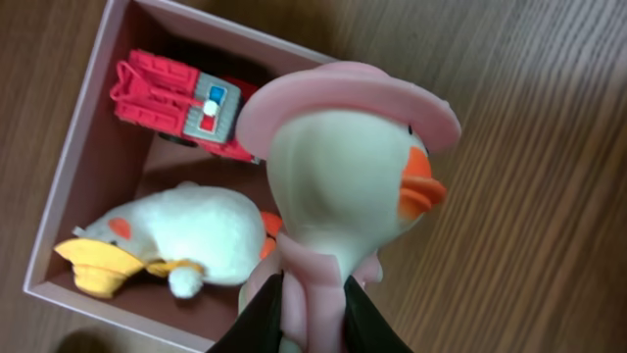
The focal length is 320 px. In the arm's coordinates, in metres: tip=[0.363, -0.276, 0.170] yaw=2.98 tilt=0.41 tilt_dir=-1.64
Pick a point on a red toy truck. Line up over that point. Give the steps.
Red toy truck: at (172, 99)
Going straight down, the gripper lands at: (310, 289)
Gap right in the image ≈ -0.093 m
Gap up in the image ≈ 0.076 m
Image right, in the arm's axes = (cos(yaw), sin(yaw)) = (cos(2.98), sin(2.98)) = (-0.987, 0.161)
Image up, in the arm's axes = (-sin(yaw), cos(yaw)) = (-0.161, -0.987)
Move = gap right · image right + gap up · image up = -0.093 · (-0.987, 0.161) + 0.076 · (-0.161, -0.987) = (0.080, -0.090) m
Goal = tip + move = (0.363, -0.276) + (0.080, -0.090) = (0.443, -0.366) m
Length of the move = √(0.080² + (-0.090)²) = 0.120 m
Lined up before the move (within 0.02 m)? 0.120 ≥ 0.02, so no
